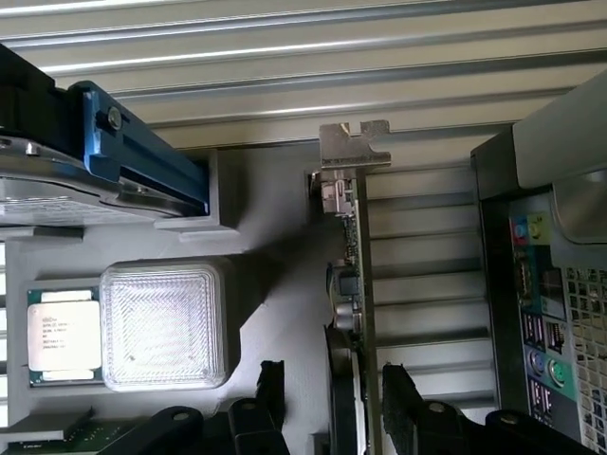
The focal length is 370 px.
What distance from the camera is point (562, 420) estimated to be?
6.84 inches

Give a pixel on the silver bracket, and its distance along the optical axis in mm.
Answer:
(353, 147), 99 mm

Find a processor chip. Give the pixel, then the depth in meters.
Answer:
(63,336), 0.205 meters

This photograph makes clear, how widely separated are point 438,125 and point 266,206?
0.116 metres

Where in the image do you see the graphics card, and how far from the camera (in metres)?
(349, 285), 0.145 metres

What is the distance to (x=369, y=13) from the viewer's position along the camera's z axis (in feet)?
0.761

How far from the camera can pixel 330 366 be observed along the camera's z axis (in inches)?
5.70

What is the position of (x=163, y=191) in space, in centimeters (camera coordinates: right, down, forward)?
(-5.4, -1.5, 14.4)

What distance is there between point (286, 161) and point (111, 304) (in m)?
0.158

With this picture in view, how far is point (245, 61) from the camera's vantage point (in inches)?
9.14

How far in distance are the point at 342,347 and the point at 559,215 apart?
0.112 m

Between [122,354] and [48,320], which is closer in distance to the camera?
[122,354]

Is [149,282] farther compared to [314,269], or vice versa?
[314,269]

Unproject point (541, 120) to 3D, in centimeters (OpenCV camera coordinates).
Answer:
(9.6, -4.5, 14.9)

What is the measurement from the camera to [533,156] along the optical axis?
0.156 metres

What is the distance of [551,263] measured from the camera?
17.1 cm

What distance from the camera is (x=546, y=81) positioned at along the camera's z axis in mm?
228

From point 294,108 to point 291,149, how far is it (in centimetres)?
2.7

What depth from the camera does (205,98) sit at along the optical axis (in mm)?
232

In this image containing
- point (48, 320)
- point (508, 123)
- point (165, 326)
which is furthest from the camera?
point (508, 123)
